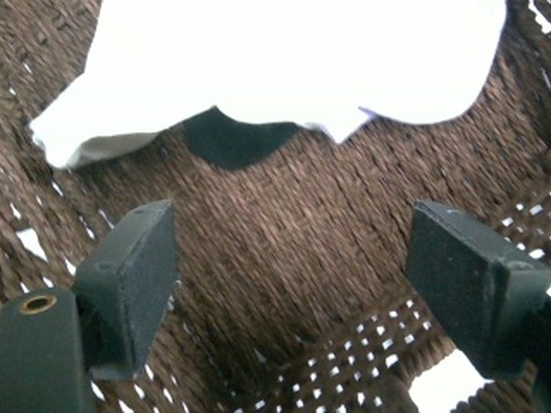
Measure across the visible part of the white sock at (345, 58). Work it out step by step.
Actual span ≈ 19.1 cm
Edge pixels: (72, 84), (494, 45)
Span in the image = sqrt((494 - 72)^2 + (84 - 45)^2) = 424 px
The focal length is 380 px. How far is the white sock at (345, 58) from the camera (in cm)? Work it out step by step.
Distance from the camera = focal length * actual span / span in the image = 380 * 19.1 / 424 = 17.1 cm
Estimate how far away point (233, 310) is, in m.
0.207
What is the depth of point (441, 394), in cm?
22.6
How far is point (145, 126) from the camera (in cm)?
15.2
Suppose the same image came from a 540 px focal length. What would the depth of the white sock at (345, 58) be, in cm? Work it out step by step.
Distance from the camera = focal length * actual span / span in the image = 540 * 19.1 / 424 = 24.3 cm
